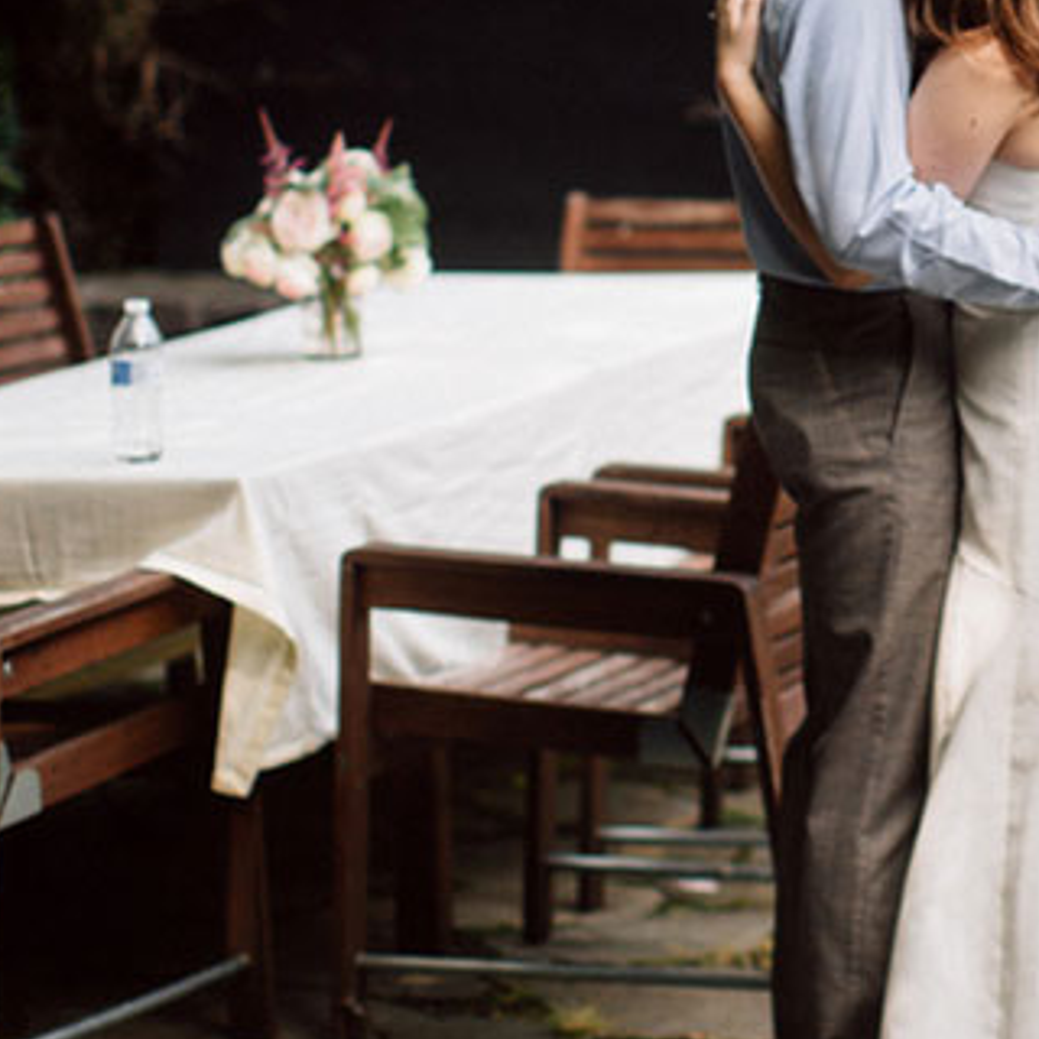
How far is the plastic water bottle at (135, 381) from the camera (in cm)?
560.2
